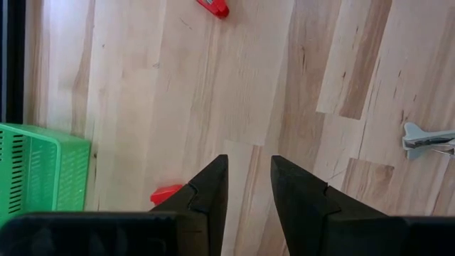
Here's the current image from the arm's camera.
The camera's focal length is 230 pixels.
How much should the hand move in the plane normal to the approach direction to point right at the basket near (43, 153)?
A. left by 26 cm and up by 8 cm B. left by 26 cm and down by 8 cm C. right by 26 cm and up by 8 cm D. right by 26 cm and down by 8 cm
B
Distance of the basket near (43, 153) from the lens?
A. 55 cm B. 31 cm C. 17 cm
B
